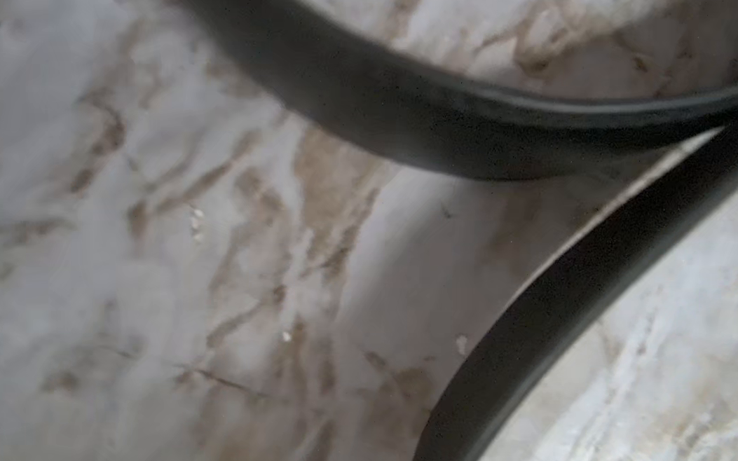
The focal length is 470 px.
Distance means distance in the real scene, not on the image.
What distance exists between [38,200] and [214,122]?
36 mm

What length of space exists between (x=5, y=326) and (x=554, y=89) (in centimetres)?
11.8

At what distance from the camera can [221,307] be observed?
0.09 meters

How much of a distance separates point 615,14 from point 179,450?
12.5 cm

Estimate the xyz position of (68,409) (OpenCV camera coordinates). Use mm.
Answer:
(-57, 32, 87)

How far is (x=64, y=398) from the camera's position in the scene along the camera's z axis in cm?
8.8

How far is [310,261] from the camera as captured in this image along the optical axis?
95 mm

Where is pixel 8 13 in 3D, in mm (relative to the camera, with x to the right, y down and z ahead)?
(-68, -37, 97)

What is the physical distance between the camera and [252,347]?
3.62 inches

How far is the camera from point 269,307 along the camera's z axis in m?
0.09

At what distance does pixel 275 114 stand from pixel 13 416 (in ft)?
0.24

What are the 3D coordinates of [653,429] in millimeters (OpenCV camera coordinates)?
(62, 41, 97)

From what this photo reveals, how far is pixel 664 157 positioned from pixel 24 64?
0.427 ft

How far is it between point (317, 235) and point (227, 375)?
3.2 centimetres

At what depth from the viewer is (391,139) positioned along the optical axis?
0.10 metres

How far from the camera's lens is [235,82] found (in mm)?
99

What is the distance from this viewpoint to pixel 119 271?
9.2cm

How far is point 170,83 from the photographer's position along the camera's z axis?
0.10 meters
